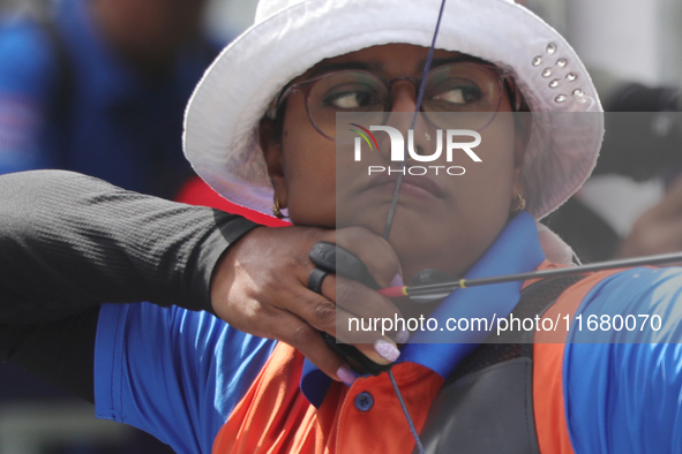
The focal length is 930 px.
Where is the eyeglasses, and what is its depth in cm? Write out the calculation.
Position in the image: (379, 96)
Edges: (277, 100), (515, 91)
Size in the image = sqrt((515 - 277)**2 + (100 - 91)**2) = 238 px
True size ~ 13.4 cm
Distance = focal length * true size / size in the image = 930 * 13.4 / 238 = 52.4 cm
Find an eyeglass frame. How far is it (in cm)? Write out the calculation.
Position in the image: (389, 84)
Edges: (271, 103), (516, 84)
Size in the image = sqrt((516 - 271)**2 + (103 - 84)**2) = 246 px
True size ~ 14.4 cm
Distance = focal length * true size / size in the image = 930 * 14.4 / 246 = 54.4 cm
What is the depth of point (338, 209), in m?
0.519
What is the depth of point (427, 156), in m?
0.500
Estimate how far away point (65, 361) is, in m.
0.610
